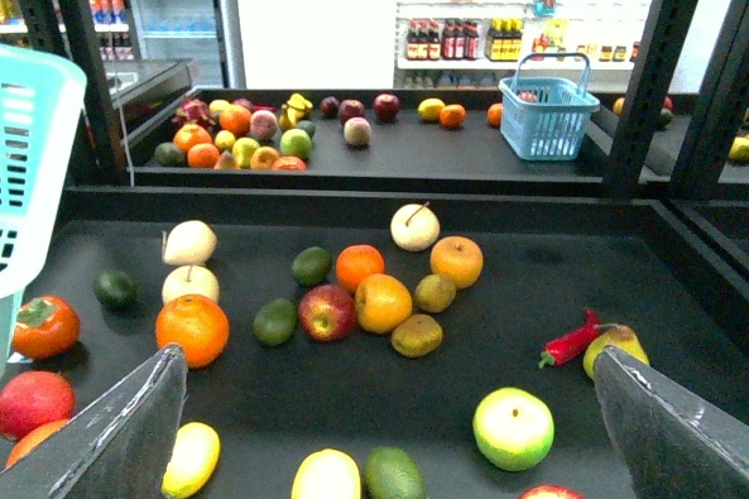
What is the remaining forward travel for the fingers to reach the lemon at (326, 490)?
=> 22.3 cm
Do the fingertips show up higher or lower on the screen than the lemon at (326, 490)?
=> higher
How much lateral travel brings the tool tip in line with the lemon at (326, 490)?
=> left 2.6 cm
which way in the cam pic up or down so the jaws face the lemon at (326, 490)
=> down
